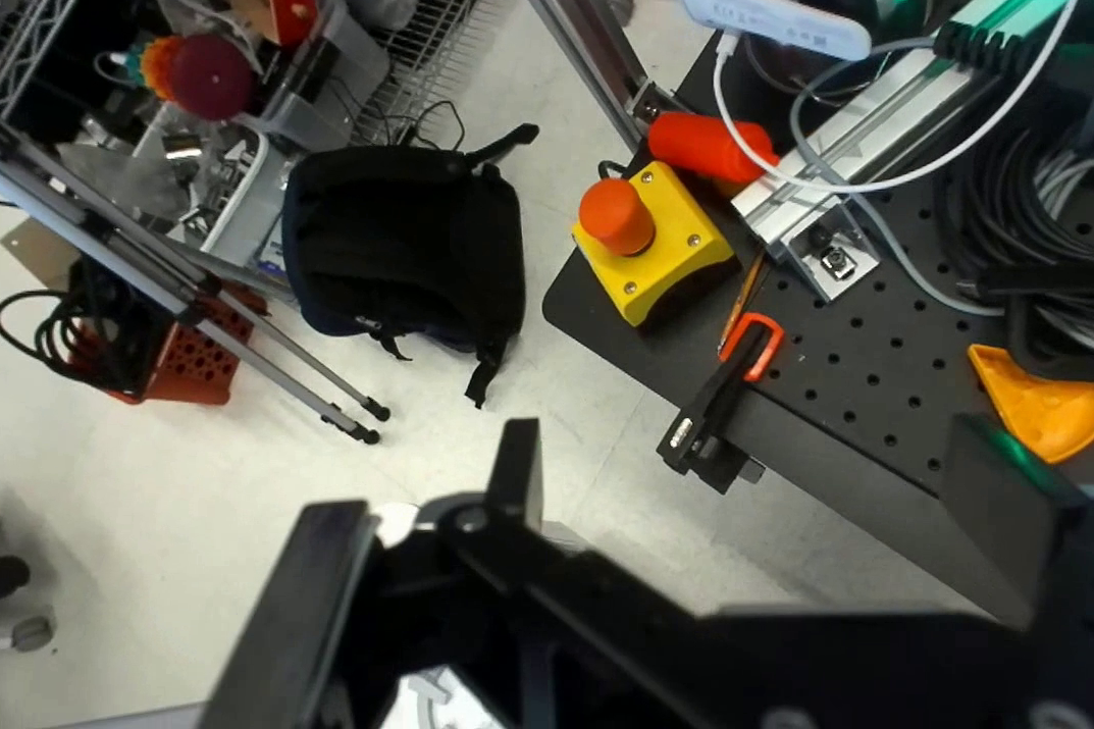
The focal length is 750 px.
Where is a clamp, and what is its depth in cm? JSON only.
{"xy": [696, 452], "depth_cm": 46.5}
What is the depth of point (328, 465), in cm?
161.3
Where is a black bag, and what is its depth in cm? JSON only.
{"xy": [402, 220], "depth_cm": 132.5}
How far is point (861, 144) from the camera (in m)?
0.439
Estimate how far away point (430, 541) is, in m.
0.115
